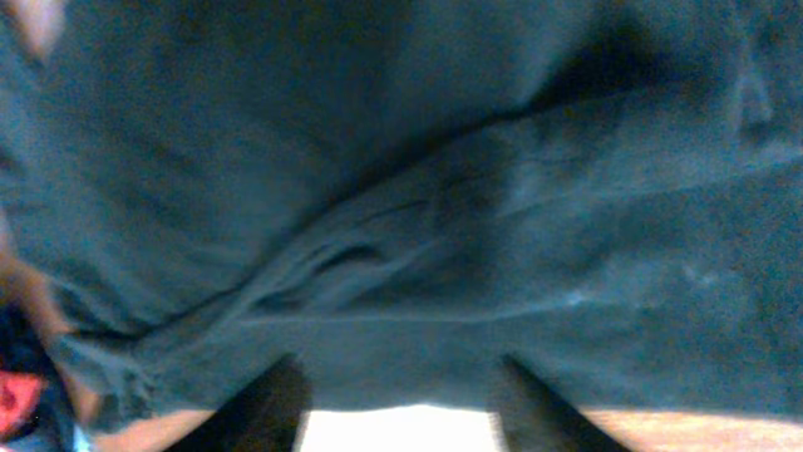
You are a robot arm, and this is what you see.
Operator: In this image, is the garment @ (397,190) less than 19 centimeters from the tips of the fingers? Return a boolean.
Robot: True
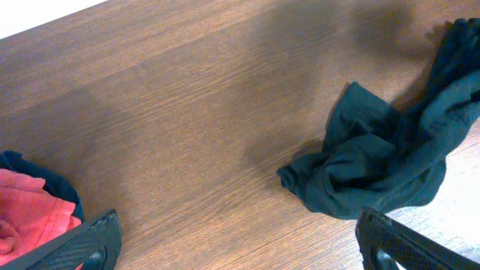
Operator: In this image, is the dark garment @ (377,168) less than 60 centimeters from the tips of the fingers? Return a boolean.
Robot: True
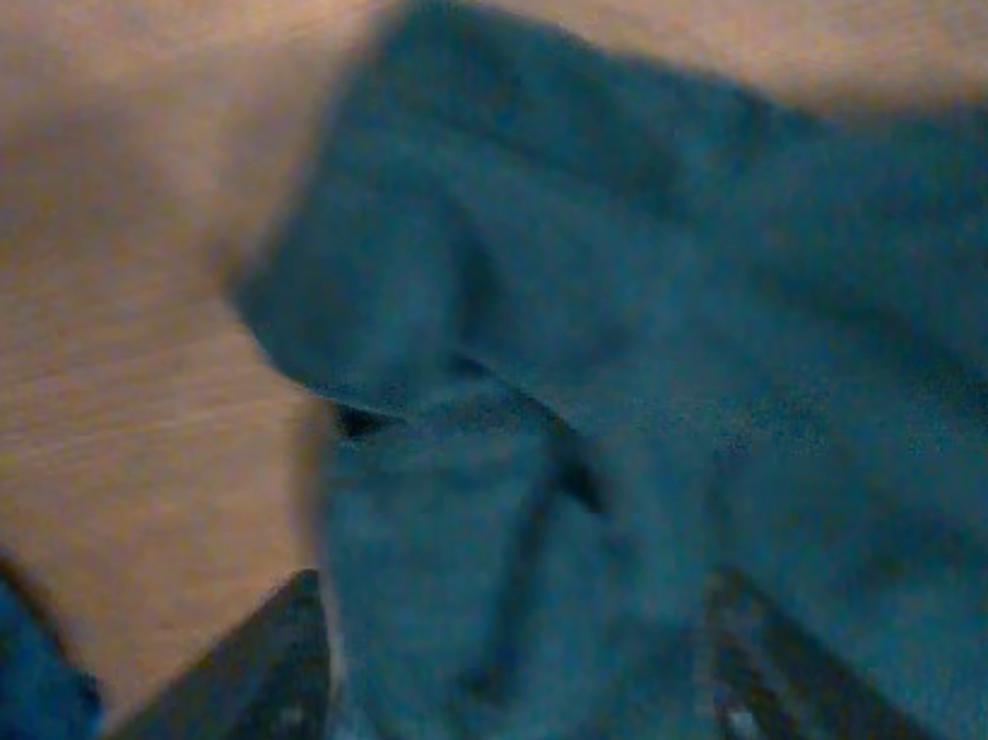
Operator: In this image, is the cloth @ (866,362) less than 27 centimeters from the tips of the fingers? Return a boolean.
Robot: True
